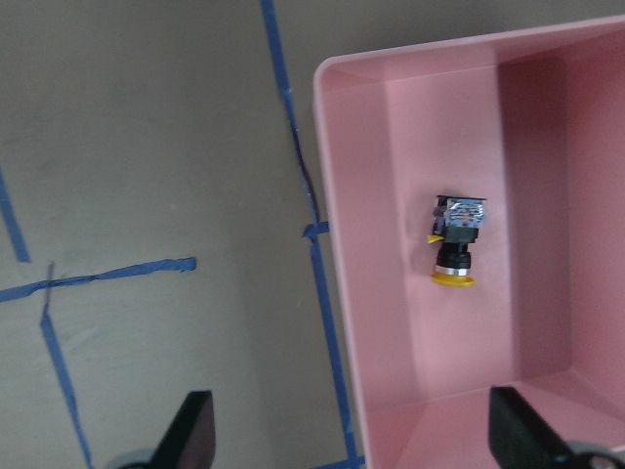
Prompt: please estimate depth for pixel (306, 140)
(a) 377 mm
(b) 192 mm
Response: (a)

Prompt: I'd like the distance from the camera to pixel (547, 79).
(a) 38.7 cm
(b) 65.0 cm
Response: (a)

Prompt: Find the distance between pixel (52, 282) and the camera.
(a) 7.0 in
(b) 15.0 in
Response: (b)

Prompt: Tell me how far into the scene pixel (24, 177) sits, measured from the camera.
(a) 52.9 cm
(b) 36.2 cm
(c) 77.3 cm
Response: (b)

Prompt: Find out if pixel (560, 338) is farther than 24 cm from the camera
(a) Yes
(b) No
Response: (a)

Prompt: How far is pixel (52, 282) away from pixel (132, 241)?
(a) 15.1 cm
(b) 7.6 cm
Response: (b)

